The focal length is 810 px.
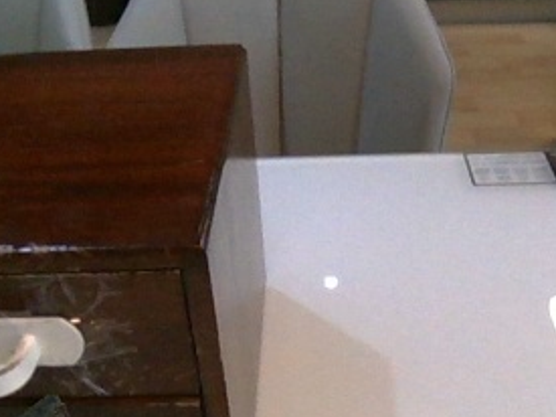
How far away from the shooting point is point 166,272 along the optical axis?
37.8 cm

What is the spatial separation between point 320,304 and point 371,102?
0.57 m

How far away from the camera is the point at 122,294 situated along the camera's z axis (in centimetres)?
38.5

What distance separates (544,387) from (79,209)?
37.3cm

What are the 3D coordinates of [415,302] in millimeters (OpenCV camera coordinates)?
(119, 81, 685)

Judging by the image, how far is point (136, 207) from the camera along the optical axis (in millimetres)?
402

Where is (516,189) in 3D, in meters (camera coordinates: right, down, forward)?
(0.252, -0.020, 0.837)

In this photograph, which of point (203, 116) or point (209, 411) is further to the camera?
point (203, 116)

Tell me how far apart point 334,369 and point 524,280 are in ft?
0.68

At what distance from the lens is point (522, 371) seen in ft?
1.98

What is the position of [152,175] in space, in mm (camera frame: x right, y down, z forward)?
(-65, -17, 430)

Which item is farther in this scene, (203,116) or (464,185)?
(464,185)

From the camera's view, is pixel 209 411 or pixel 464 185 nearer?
pixel 209 411

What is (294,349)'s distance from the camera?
2.095 feet

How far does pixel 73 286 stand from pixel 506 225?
1.668ft

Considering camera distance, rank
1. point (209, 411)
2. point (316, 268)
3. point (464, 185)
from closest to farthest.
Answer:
point (209, 411) < point (316, 268) < point (464, 185)

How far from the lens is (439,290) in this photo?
0.70 m

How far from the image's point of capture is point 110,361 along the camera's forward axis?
1.330ft

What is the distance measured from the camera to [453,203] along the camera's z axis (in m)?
0.82

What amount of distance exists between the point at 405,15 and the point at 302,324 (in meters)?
0.60

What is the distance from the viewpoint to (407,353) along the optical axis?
62.7 cm

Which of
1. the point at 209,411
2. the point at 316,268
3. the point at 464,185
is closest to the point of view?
the point at 209,411
